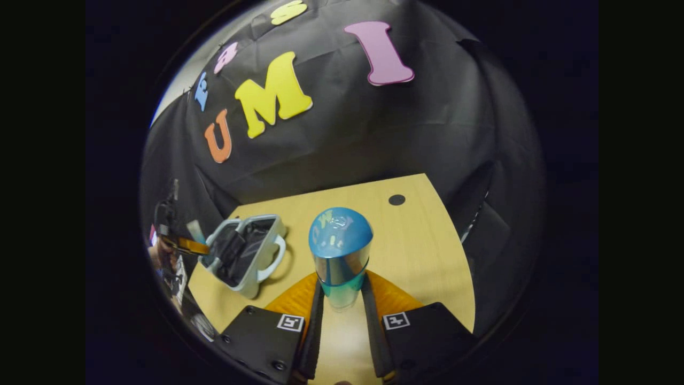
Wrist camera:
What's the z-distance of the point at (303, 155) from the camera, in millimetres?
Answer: approximately 701 mm
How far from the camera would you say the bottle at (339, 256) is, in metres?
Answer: approximately 0.082 m
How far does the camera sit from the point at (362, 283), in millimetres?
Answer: approximately 121 mm
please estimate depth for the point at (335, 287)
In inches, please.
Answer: approximately 4.2 in
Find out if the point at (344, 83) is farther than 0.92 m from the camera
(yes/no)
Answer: no
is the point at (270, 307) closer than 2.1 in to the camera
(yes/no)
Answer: no
